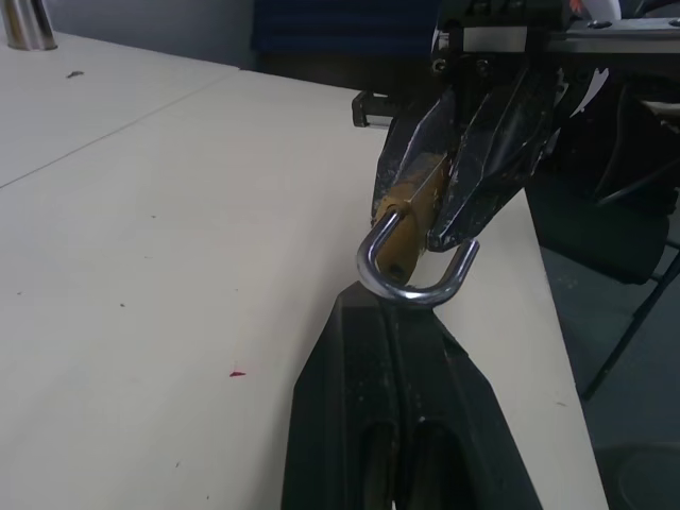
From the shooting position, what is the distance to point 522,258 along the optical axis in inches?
11.67

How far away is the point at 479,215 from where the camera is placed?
0.101 m

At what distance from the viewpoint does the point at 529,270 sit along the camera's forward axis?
0.286 meters

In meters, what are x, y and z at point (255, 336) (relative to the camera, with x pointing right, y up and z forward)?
(-0.042, -0.040, 0.210)

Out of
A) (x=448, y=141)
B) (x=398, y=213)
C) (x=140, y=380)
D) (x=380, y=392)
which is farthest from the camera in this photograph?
(x=140, y=380)

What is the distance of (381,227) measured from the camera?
8.0cm

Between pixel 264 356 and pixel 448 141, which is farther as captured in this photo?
pixel 264 356

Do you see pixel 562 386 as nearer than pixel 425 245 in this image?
No

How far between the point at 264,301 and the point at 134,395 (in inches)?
3.08

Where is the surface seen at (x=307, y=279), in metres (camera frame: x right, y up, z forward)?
(-0.019, -0.014, 0.247)

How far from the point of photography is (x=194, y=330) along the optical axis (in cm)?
20.7

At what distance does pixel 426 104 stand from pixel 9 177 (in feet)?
1.046

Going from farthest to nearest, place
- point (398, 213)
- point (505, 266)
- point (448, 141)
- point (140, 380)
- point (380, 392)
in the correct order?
1. point (505, 266)
2. point (140, 380)
3. point (448, 141)
4. point (398, 213)
5. point (380, 392)

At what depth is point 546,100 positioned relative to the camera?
0.120 meters

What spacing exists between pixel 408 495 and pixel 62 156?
1.222 ft

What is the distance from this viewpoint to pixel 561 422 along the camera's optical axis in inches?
7.63

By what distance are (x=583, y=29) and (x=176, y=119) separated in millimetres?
389

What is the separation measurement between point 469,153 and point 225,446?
0.467 ft

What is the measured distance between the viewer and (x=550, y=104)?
12.4cm

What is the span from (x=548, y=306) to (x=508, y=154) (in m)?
0.192

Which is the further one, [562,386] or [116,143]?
[116,143]

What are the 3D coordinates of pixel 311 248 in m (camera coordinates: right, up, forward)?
(-0.018, 0.005, 0.269)

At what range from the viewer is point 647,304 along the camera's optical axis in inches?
38.85
